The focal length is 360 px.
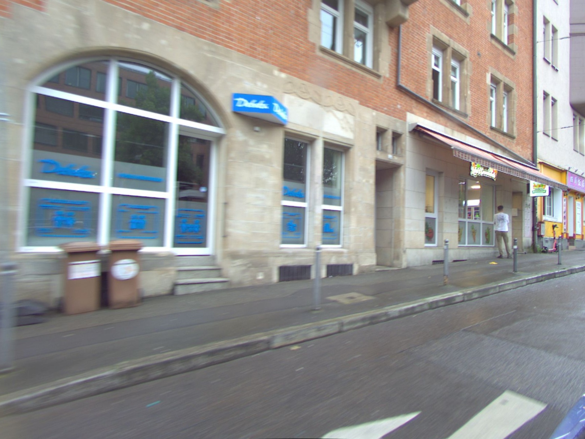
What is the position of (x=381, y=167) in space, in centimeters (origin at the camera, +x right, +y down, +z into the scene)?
(259, -146, 1042)

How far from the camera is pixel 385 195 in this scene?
10.4 m

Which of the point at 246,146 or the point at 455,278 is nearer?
the point at 246,146

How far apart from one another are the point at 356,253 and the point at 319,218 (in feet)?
4.44

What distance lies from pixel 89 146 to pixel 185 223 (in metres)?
5.02

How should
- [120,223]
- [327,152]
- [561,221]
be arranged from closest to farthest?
[120,223] → [327,152] → [561,221]

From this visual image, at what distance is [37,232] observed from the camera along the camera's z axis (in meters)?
5.25

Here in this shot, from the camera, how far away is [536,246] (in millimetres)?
15338

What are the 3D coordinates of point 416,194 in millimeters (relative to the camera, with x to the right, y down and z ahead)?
(3542, -672, 10215)

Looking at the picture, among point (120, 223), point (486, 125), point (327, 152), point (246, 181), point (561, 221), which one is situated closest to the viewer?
point (120, 223)

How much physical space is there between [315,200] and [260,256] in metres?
1.85

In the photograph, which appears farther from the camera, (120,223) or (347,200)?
(347,200)

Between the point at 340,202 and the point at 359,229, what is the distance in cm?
78

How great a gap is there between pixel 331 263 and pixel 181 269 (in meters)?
3.54

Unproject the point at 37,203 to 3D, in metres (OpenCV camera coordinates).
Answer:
(-3.60, -0.22, 5.25)

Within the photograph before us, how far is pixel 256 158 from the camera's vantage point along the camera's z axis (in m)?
7.06

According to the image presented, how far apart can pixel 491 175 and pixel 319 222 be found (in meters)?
8.55

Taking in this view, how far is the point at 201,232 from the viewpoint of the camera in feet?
22.9

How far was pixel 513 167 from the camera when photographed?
36.2 ft

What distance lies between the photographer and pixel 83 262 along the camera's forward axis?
4.87 meters

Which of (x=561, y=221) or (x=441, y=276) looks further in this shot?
(x=561, y=221)

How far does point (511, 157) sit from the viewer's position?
542 inches

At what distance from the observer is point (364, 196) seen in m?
8.90
